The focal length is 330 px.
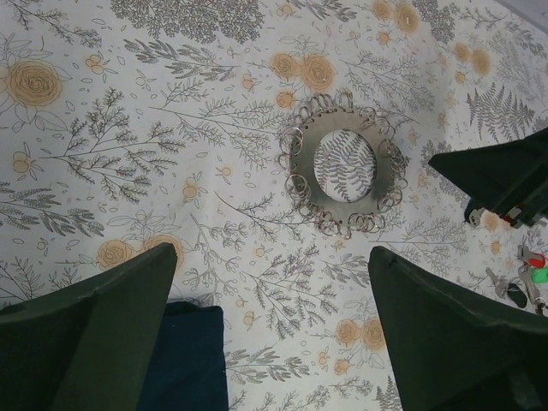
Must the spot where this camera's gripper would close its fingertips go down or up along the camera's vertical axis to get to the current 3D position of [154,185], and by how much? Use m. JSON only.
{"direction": "up", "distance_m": 0.042}

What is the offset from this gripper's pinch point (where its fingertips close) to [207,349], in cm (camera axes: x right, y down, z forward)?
(-5.7, 10.5, 14.4)

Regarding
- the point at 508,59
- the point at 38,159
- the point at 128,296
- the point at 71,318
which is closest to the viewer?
the point at 71,318

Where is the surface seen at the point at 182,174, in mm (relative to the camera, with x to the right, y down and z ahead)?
(-90, -35, 322)

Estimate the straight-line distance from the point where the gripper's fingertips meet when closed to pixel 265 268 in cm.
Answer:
20.3

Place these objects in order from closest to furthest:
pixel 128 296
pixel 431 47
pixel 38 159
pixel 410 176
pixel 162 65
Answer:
pixel 128 296 < pixel 38 159 < pixel 162 65 < pixel 410 176 < pixel 431 47

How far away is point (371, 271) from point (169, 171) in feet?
0.76

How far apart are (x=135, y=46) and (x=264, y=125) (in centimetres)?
14.3

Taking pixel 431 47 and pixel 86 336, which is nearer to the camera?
pixel 86 336

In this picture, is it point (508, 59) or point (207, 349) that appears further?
point (508, 59)

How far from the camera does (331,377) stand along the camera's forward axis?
36.9 cm

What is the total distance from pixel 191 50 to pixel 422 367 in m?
0.34

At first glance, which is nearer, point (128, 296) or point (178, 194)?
point (128, 296)

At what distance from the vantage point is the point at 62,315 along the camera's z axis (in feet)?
0.24

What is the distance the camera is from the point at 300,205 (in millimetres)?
367

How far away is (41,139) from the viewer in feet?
0.92

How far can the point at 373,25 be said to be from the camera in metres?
0.42

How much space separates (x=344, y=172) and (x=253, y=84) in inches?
5.64

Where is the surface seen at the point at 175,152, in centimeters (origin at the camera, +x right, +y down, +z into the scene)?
(-9.7, -5.5, 32.0)

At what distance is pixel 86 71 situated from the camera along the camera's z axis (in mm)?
295

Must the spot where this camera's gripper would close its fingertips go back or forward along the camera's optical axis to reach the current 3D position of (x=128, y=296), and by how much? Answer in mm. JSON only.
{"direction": "back", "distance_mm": 46}

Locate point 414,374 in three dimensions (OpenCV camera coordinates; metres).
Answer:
(0.043, 0.051, 0.102)

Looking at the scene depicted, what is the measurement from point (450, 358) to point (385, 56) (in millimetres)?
429

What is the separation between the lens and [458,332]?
77 mm

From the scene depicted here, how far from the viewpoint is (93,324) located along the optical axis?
84mm

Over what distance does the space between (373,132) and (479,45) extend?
25.7 centimetres

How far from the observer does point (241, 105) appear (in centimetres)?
34.8
